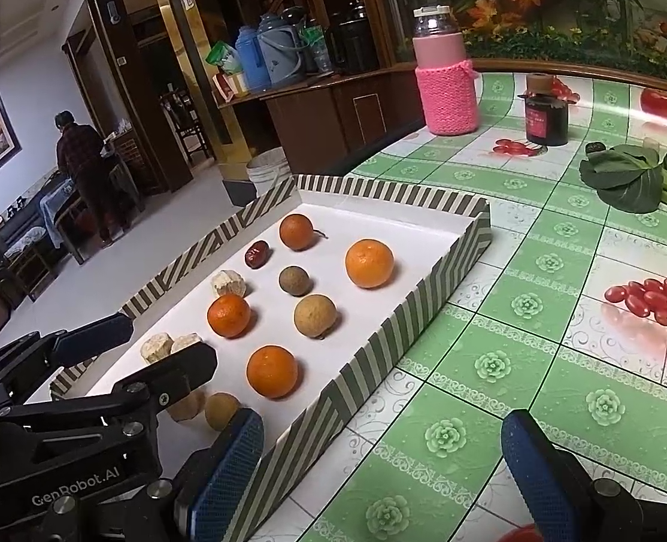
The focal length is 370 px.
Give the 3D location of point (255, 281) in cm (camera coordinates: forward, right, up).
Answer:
(31.5, -6.8, -0.8)

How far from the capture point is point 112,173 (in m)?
3.17

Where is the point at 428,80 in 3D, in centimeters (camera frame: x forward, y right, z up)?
(42.9, 11.6, 25.5)

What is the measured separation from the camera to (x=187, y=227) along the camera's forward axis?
254.9 cm

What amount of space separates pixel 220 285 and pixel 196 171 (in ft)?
13.07

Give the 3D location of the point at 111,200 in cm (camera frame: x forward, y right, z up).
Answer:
(310.5, -218.8, 73.8)

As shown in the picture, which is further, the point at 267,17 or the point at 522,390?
the point at 267,17

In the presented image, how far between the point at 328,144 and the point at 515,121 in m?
1.18

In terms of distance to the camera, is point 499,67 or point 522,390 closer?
point 522,390

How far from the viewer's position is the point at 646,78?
703mm

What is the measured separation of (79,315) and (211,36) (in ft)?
6.45

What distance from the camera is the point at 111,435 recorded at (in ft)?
0.30

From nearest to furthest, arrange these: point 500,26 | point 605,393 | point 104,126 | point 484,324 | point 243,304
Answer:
point 605,393 → point 484,324 → point 243,304 → point 500,26 → point 104,126

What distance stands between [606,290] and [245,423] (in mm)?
230

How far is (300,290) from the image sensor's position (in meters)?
0.28

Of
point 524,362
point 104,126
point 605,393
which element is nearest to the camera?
point 605,393

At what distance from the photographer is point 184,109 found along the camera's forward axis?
13.062 feet

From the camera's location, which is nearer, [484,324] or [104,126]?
[484,324]

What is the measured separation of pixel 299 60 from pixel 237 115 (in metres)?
0.65

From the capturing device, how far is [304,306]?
232mm

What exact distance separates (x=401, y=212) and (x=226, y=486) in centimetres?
26.5

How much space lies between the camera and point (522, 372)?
175 mm

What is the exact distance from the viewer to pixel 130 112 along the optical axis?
3.02m
